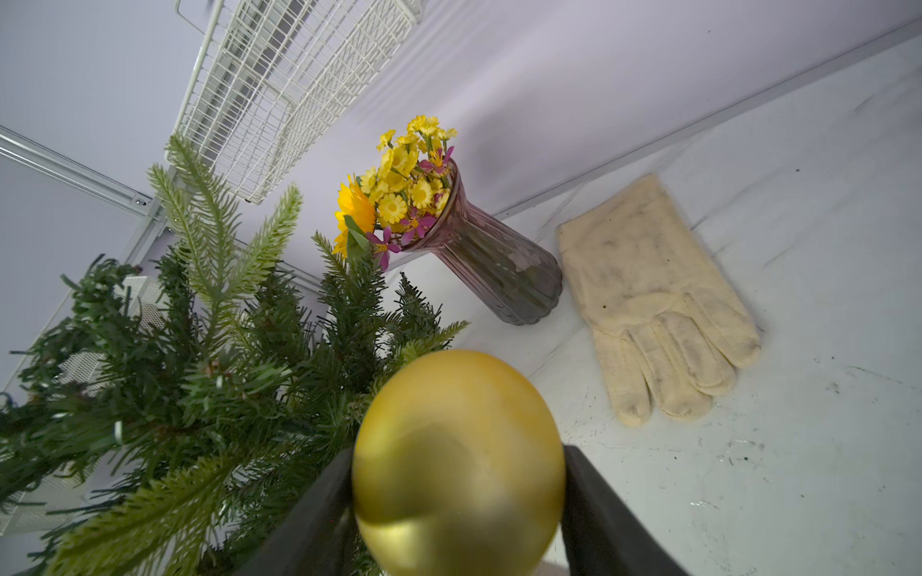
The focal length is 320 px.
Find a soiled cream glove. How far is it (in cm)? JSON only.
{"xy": [664, 313], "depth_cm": 31.9}
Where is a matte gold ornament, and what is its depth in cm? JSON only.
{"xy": [459, 471], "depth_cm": 7.8}
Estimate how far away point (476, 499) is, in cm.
7.6
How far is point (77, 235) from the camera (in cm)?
58.4
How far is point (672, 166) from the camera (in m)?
0.38
